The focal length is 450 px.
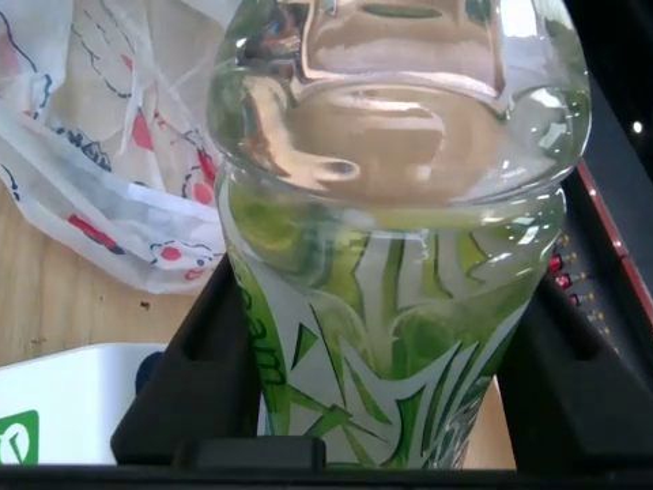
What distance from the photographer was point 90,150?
24.6 centimetres

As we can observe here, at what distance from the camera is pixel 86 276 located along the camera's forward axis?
215 mm

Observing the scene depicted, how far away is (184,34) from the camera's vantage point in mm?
376

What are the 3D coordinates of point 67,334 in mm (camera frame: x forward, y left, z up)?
(195, 112, -39)

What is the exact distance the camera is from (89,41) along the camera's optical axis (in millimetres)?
276

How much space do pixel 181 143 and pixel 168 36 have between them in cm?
9.9

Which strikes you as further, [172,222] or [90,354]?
[172,222]

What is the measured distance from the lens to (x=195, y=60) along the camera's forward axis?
0.39 m

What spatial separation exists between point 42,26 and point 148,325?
170mm

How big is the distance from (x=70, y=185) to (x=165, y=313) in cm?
8.8

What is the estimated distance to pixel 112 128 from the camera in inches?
10.54

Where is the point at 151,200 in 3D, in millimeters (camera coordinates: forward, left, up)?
(249, 97, 25)

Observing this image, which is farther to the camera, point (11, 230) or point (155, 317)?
point (155, 317)

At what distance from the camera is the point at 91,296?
21.4 centimetres

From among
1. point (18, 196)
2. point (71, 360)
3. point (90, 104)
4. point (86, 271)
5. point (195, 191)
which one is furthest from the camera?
point (195, 191)

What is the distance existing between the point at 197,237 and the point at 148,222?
2.7 centimetres

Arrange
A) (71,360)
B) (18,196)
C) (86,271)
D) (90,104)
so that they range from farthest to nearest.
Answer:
1. (90,104)
2. (86,271)
3. (18,196)
4. (71,360)

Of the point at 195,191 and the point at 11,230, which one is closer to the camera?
the point at 11,230

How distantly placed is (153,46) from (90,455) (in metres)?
0.31

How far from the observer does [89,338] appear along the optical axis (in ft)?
0.67

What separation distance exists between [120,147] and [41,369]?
16.6cm

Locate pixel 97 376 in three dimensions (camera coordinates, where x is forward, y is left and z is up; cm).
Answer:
(13.5, 6.9, -4.0)

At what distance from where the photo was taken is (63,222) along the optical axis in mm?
197
